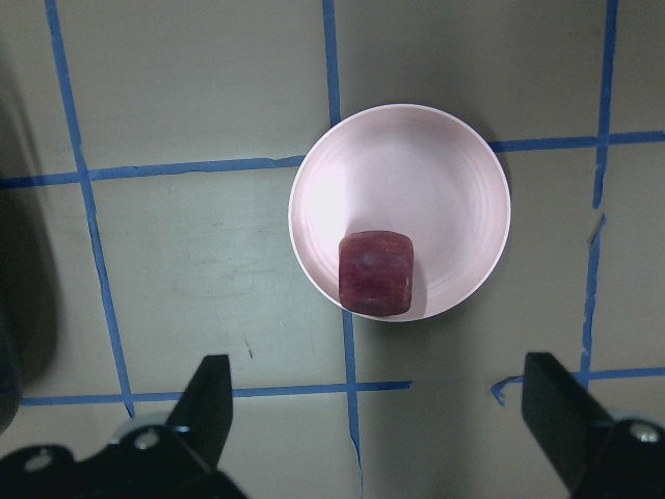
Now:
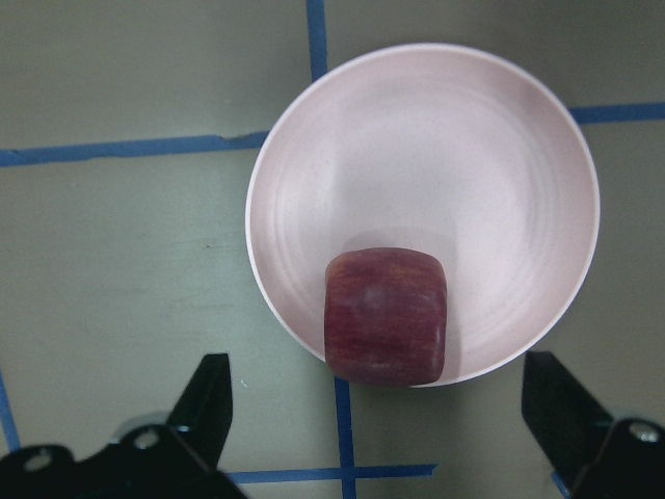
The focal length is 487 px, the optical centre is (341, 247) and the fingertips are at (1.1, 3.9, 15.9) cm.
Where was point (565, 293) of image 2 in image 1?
[491, 259]
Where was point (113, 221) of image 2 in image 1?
[198, 214]
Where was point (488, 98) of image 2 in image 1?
[441, 136]
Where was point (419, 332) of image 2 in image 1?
[396, 278]
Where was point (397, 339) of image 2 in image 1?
[383, 282]
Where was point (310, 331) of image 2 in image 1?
[328, 286]
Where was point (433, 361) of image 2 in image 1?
[404, 296]
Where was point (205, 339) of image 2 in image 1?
[256, 294]
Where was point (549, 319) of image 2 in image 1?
[481, 276]
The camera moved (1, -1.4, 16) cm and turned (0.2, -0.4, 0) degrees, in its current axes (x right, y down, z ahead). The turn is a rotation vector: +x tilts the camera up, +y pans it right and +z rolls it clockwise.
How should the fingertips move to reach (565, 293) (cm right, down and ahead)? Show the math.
Match in image 1: (491, 259)
Lens distortion: small
Corrected for the turn = (491, 259) rotated by (-0.2, 0.4, 0) degrees = (495, 261)
Shift in x = 495 - 565 = -70 px
Pixels from centre = 495 - 341 = 154 px
Depth = (focal length · move right - pixels from centre · move ahead) / shift = (487 · 1 - 154 · 16) / (-70) = (487 - 2464) / (-70) = -1977 / (-70) = 28.2 cm
Right of the camera = (x - centre x) · depth / focal length = (565 - 341) · 28.2 / 487 = 13.0 cm
Down from the camera = (y - centre y) · depth / focal length = (293 - 247) · 28.2 / 487 = 2.7 cm
Offset = (right, down, depth) - fingertips = (13.0, 2.7, 28.2) - (1.1, 3.9, 15.9) = (11.9, -1.2, 12.3) cm
Would the fingertips close on that exact spot? no
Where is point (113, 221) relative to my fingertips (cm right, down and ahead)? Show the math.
Match in image 1: (198, 214)
Lens distortion: small
Corrected for the turn = (198, 214) rotated by (-0.2, 0.4, 0) degrees = (202, 216)
Shift in x = 202 - 113 = 89 px
Pixels from centre = 202 - 341 = -139 px
Depth = (focal length · move right - pixels from centre · move ahead) / shift = (487 · 1 - (-139) · 16) / 89 = (487 - (-2224)) / 89 = 2711 / 89 = 30.5 cm
Right of the camera = (x - centre x) · depth / focal length = (113 - 341) · 30.5 / 487 = -14.3 cm
Down from the camera = (y - centre y) · depth / focal length = (221 - 247) · 30.5 / 487 = -1.6 cm
Offset = (right, down, depth) - fingertips = (-14.3, -1.6, 30.5) - (1.1, 3.9, 15.9) = (-15.4, -5.5, 14.6) cm
Would the fingertips close on that exact spot? no
